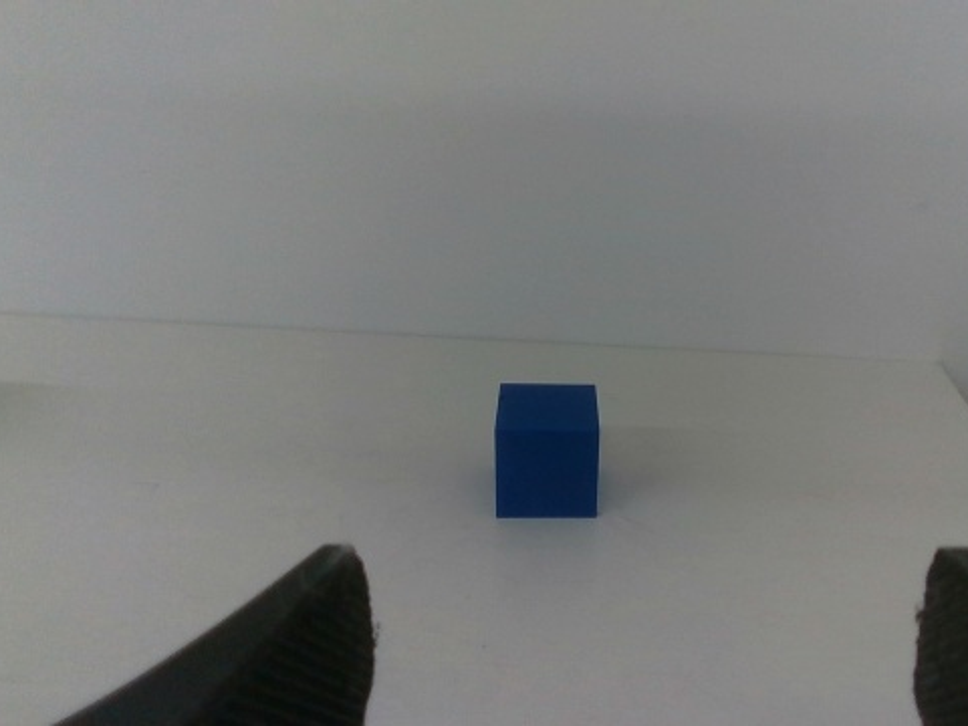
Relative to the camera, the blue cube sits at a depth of 435 millimeters.
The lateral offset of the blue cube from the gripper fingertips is 33 millimeters left.
